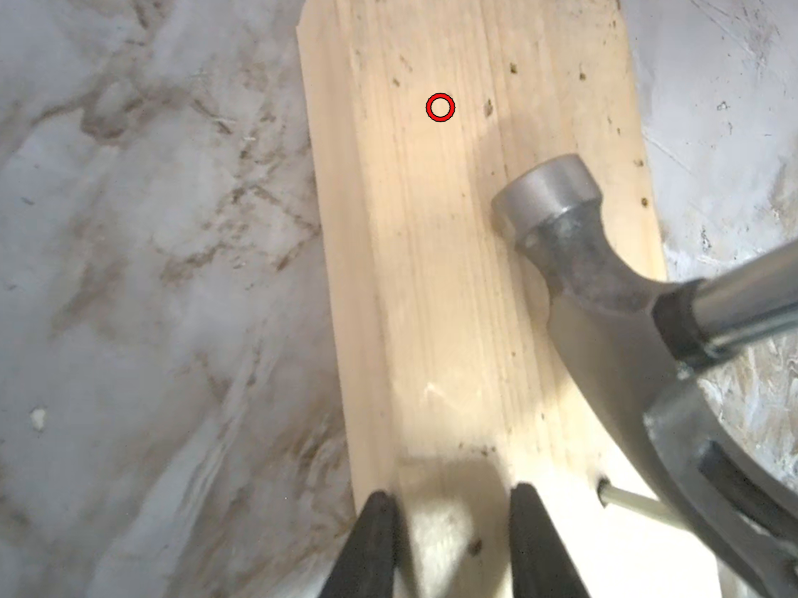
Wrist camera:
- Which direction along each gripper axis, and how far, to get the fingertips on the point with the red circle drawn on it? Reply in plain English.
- 0.1 inches to the left, 2.5 inches up and 1.8 inches forward in the hand's frame.
